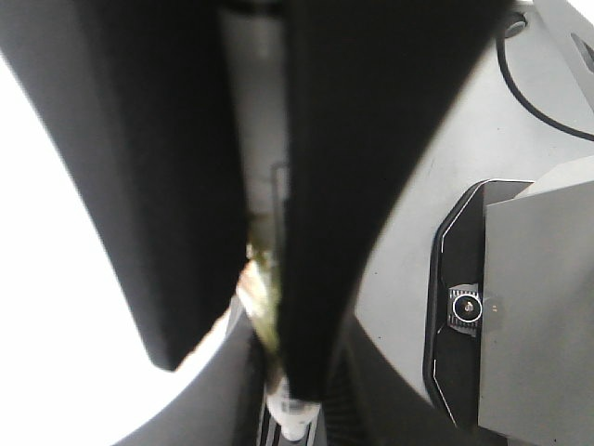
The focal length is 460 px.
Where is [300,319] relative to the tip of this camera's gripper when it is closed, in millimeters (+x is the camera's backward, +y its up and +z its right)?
(59, 19, 1)

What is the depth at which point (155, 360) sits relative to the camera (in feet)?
0.219

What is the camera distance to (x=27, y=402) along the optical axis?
0.616ft

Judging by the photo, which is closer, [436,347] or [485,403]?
[485,403]

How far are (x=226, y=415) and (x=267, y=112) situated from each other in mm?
43

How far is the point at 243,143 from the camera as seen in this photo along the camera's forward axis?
0.061 m

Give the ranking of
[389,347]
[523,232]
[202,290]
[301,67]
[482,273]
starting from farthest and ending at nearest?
[389,347], [482,273], [523,232], [202,290], [301,67]

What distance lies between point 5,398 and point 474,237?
85.2cm

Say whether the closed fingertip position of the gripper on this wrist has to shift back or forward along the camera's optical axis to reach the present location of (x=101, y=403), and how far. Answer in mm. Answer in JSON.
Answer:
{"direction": "forward", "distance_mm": 82}

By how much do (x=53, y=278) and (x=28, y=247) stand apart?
17 mm

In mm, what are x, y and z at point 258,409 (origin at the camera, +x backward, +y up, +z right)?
(-74, -33, -6)

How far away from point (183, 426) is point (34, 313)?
16.1 centimetres

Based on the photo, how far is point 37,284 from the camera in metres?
0.195

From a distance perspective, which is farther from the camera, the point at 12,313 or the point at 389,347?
the point at 389,347

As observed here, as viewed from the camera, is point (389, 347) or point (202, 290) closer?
point (202, 290)

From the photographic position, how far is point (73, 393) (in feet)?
0.640

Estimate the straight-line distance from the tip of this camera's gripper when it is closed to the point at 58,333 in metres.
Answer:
0.130

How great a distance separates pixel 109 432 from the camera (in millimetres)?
198

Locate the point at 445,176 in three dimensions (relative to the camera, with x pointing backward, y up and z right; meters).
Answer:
(-1.032, 0.063, 0.334)

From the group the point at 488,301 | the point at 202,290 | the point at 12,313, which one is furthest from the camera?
the point at 488,301

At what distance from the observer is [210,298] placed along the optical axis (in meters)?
0.066

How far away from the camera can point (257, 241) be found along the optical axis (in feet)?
0.235

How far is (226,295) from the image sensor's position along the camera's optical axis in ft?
0.235

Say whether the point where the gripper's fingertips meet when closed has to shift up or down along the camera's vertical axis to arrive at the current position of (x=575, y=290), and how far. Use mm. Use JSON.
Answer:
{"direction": "down", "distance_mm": 72}

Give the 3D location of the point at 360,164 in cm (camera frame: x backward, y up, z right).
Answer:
(-4.2, 0.4, 0.6)

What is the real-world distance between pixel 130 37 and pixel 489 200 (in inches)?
38.30

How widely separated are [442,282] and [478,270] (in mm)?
71
